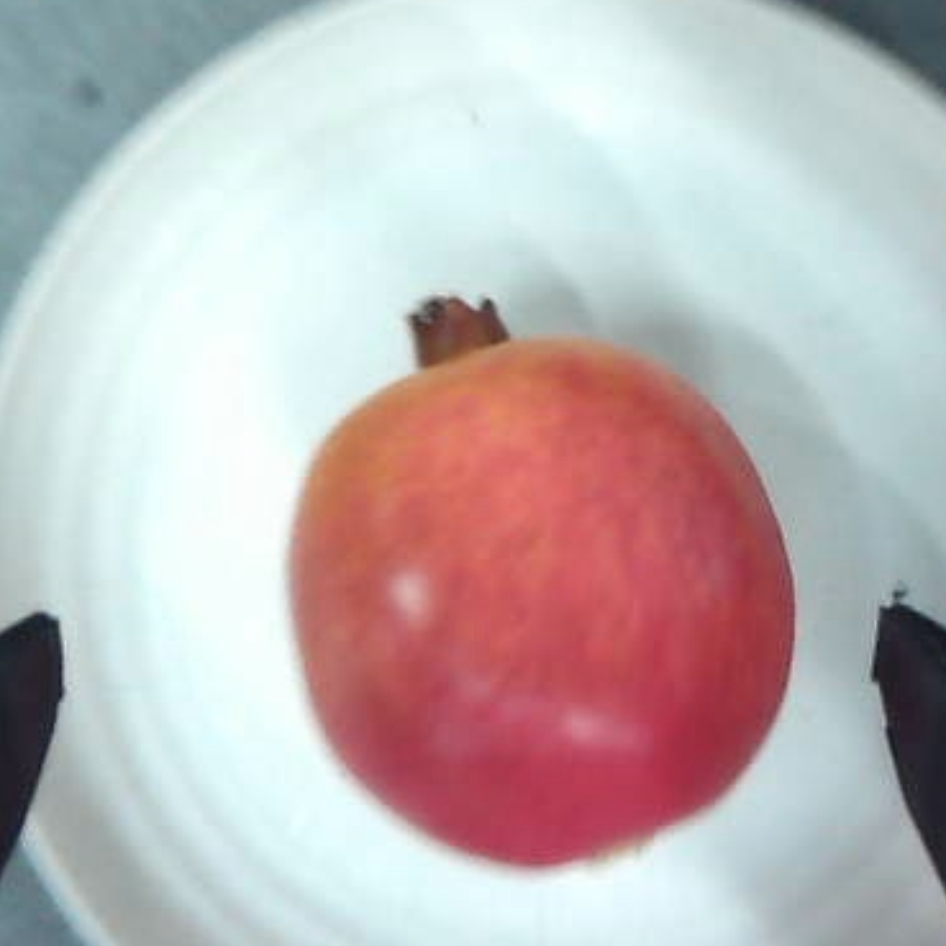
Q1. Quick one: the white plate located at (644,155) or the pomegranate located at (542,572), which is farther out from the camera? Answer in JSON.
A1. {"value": "white plate"}

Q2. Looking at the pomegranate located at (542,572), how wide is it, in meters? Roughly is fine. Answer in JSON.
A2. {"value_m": 0.07}

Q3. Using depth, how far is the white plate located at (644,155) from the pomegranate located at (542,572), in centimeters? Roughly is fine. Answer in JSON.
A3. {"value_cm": 10}

